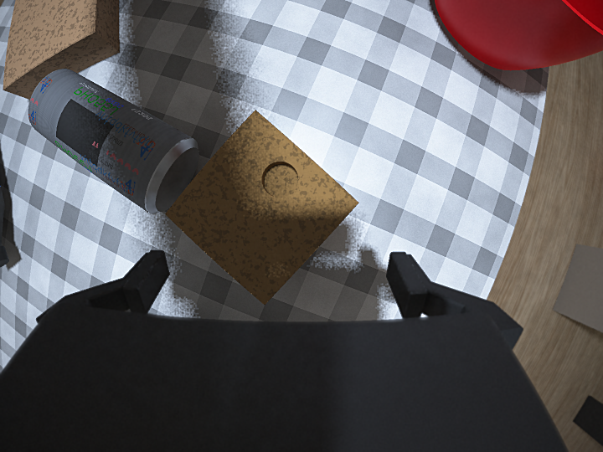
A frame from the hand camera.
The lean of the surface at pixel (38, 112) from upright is 68 deg.
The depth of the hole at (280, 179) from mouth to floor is 0.4 inches.
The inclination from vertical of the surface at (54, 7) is 90 deg.
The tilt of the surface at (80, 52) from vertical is 0 deg.
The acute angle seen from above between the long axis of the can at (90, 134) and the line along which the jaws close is 31 deg.
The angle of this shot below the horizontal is 85 deg.
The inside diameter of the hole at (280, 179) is 0.7 inches.
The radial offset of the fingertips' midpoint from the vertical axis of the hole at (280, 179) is 1.5 inches.
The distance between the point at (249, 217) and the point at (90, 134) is 4.3 inches.
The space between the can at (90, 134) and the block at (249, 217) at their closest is 0.4 inches.
